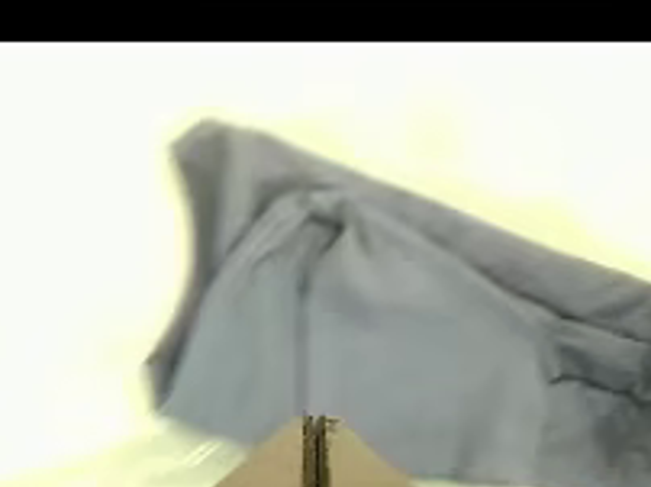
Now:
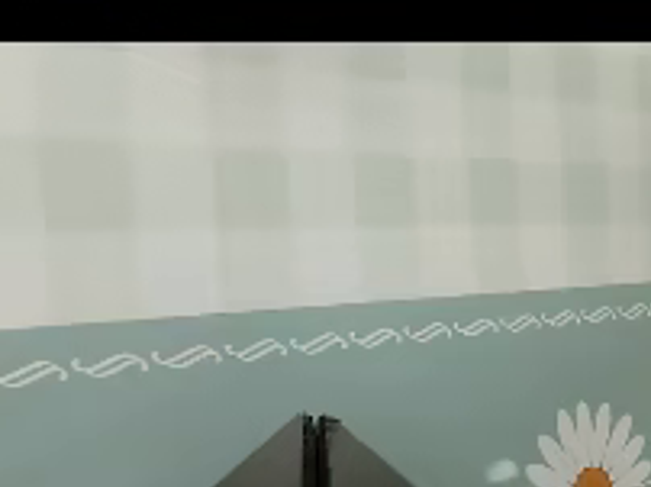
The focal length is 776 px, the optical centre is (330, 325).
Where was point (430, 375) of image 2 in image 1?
[416, 431]
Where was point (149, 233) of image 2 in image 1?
[147, 372]
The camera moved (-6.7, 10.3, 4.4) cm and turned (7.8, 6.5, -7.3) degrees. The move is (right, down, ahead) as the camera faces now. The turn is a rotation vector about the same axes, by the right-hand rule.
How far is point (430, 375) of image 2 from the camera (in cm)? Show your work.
Match in image 1: (416, 431)
Lens distortion: small
Without the rotation = (416, 431) rotated by (-7.8, -6.5, 7.3) degrees = (308, 545)
Disparity in y = 545 - 375 = 170 px
Pixels from centre = 545 - 325 = 220 px
Depth = (focal length · move down - pixels from centre · move ahead) / disparity = (776 · 10.3 - 220 · 4.4) / 170 = (7992.8 - 968) / 170 = 7024.8 / 170 = 41.3 cm
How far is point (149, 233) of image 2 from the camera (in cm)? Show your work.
Match in image 1: (147, 372)
Lens distortion: small
Without the rotation = (147, 372) rotated by (-7.8, -6.5, 7.3) degrees = (36, 452)
Disparity in y = 452 - 233 = 219 px
Pixels from centre = 452 - 325 = 127 px
Depth = (focal length · move down - pixels from centre · move ahead) / disparity = (776 · 10.3 - 127 · 4.4) / 219 = (7992.8 - 558.8) / 219 = 7434 / 219 = 33.9 cm
